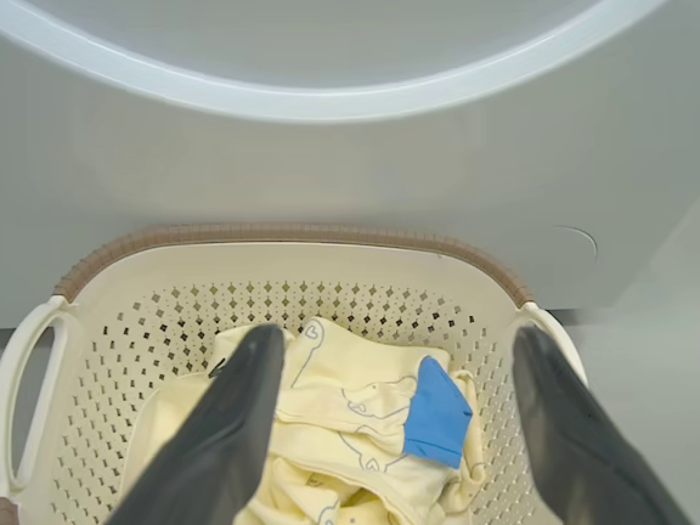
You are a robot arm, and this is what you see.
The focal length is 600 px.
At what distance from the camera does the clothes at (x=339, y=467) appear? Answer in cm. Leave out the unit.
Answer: 35.2
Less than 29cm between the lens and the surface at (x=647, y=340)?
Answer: no
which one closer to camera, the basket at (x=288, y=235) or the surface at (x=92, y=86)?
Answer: surface at (x=92, y=86)
